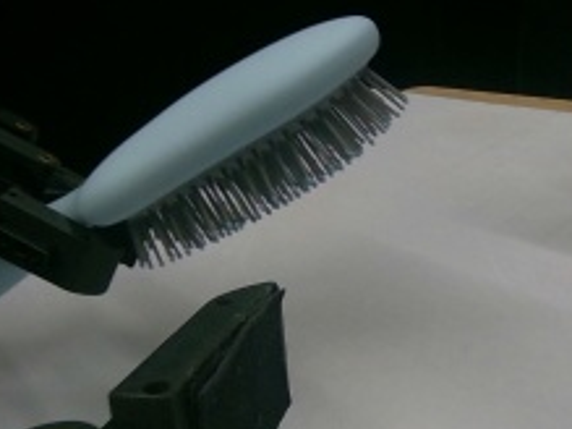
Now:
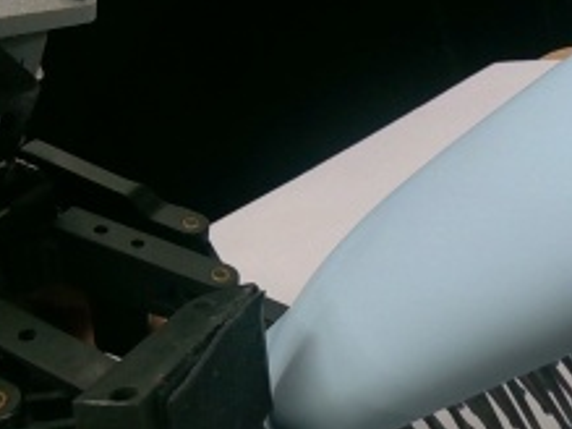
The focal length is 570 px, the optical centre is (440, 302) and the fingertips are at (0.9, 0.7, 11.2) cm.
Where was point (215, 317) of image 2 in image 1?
[50, 189]
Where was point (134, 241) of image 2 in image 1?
out of view
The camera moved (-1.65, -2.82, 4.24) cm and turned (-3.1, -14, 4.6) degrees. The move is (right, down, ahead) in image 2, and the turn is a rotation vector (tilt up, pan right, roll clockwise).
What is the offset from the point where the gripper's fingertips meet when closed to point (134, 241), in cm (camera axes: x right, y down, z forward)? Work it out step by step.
Same point in image 1: out of view, so can't triangulate
Depth by eye ~ 15.1 cm
Right of the camera = (x - centre x) * depth / focal length = (134 - 440) * 15.1 / 570 = -8.1 cm
Down from the camera = (y - centre y) * depth / focal length = (241 - 302) * 15.1 / 570 = -1.6 cm
From the fingertips = (right, down, depth) - fingertips = (-8.1, -1.6, 15.1) - (0.9, 0.7, 11.2) = (-9.0, -2.3, 3.9) cm
Is that point where the fingertips would close? no
